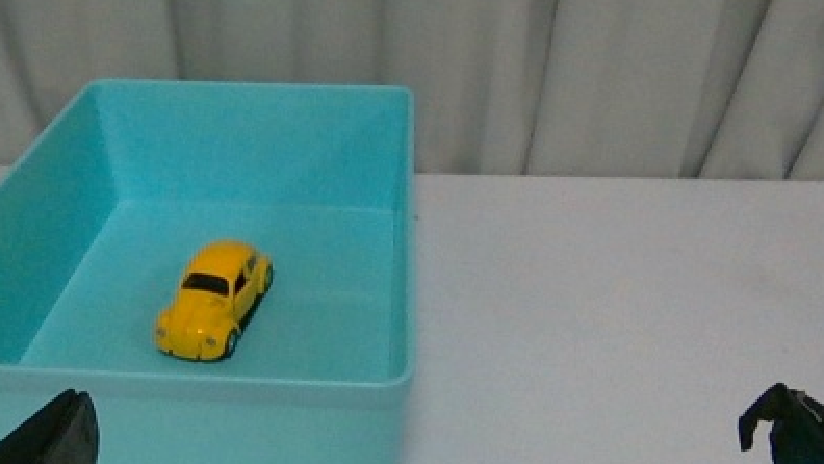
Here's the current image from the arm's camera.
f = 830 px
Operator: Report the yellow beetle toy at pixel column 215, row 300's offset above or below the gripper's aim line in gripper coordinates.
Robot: 20.8 cm down.
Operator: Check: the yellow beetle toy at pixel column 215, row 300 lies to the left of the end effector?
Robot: Yes.
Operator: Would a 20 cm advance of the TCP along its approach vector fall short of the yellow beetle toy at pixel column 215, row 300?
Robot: Yes.
